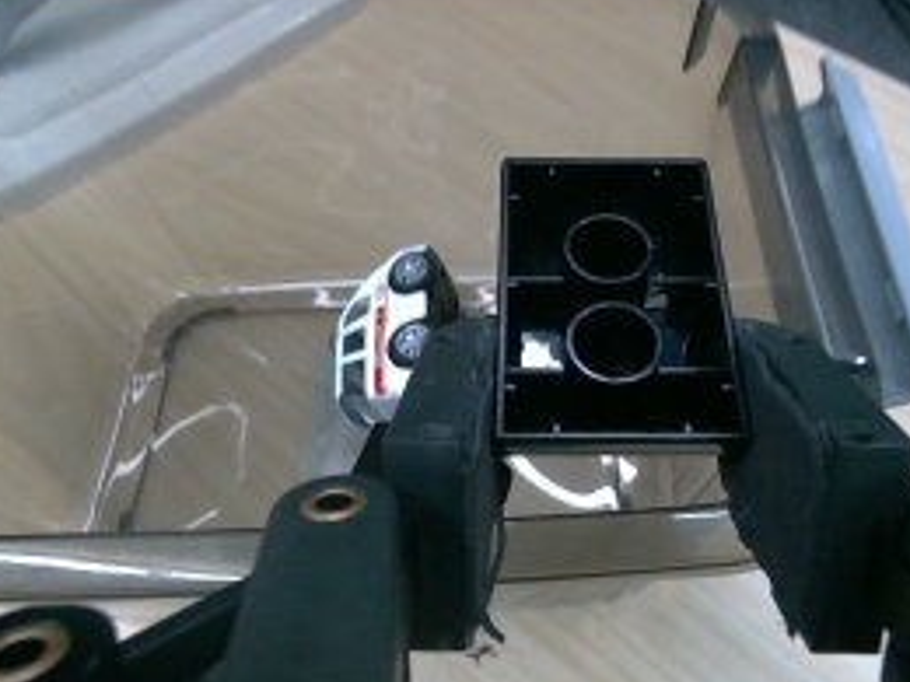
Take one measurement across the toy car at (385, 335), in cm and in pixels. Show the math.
Physical size ≈ 5.9 cm
Edge pixels: (339, 403), (439, 259)
Apparent size = √((439 − 339)² + (403 − 259)²) = 175 px
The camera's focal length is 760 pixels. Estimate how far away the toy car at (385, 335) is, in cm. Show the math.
Distance = focal length × physical size ÷ apparent size = 760 × 5.9 ÷ 175 = 25.6 cm
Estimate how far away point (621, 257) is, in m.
0.10
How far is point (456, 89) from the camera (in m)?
0.24
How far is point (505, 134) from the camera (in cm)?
25.0
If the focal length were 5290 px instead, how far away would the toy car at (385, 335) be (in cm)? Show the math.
Distance = focal length × physical size ÷ apparent size = 5290 × 5.9 ÷ 175 = 178.3 cm
